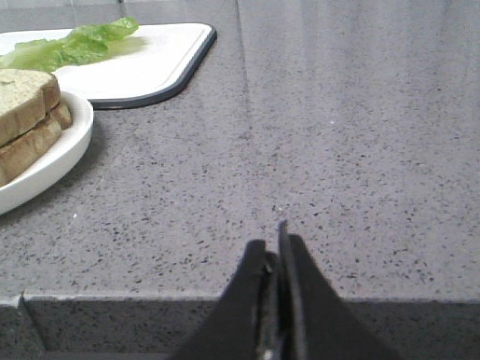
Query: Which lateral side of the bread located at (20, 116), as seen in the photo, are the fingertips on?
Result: Right.
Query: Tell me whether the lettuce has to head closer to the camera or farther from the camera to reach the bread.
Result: Closer.
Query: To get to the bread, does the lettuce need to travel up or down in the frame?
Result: Down.
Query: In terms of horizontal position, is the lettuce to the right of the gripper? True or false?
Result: False.
